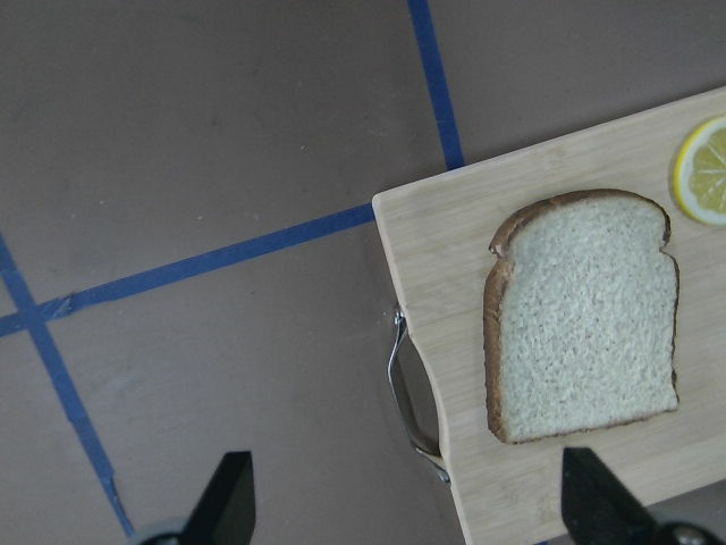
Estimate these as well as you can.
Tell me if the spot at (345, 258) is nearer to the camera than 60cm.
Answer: yes
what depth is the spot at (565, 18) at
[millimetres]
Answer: That's 269mm.
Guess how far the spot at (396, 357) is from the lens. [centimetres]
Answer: It's 30.4cm away.
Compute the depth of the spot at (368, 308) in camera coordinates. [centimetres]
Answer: I'd say 29.6cm.
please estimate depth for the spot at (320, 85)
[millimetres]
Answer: Somewhere near 264mm.
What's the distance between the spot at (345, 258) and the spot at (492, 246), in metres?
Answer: I'd say 0.078m.
